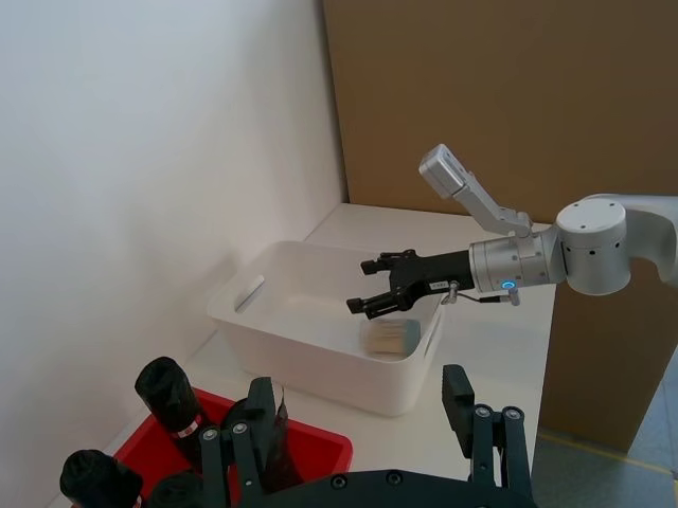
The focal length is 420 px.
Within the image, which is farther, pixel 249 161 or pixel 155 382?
pixel 249 161

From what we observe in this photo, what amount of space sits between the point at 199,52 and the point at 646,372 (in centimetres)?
109.2

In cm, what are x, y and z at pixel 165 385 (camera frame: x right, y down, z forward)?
(-17.0, 13.4, 40.4)

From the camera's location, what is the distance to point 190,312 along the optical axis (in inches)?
25.47

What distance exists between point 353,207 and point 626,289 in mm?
598

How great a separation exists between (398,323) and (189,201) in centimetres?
35.4

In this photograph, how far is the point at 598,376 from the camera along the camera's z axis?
98.2 cm

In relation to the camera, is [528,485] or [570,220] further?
[570,220]

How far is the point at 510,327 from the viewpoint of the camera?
0.615m

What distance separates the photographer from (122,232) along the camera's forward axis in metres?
0.524

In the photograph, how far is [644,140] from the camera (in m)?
0.678

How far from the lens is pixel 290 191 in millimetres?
837

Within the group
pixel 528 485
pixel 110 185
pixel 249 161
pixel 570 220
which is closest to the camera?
pixel 528 485

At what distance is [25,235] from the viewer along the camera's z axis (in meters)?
0.426

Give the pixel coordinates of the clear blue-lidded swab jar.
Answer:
[392, 337]

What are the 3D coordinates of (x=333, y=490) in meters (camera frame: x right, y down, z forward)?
(-0.003, 0.079, 0.134)

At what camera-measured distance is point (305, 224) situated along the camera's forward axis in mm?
906

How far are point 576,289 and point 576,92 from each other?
1.388 feet
